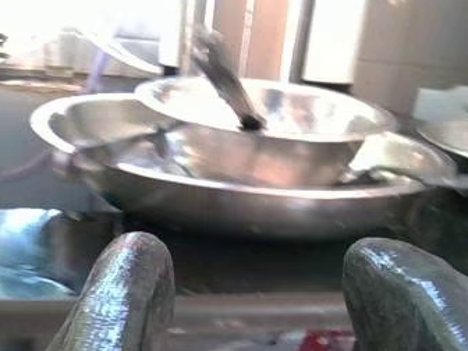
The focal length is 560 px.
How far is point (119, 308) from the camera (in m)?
0.072
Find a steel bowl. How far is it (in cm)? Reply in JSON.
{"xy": [144, 183], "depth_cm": 21.5}
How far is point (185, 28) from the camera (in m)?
0.470
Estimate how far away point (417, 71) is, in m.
0.703
